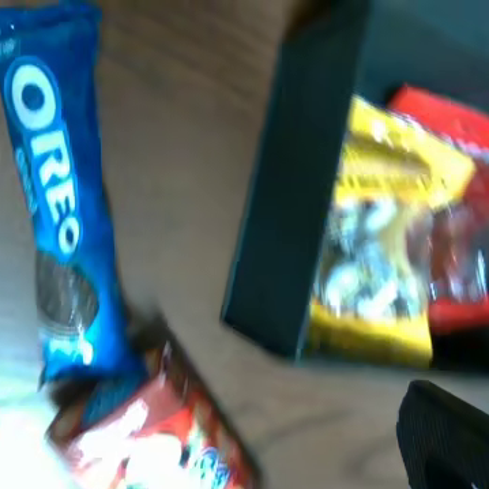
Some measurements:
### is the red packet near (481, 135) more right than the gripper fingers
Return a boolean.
true

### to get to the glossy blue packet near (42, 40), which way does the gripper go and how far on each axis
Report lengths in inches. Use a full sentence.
The fingertips need to go 3 inches left, 3 inches up and 6 inches forward.

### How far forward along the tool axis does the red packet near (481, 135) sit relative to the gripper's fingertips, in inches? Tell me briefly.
Roughly 9 inches.

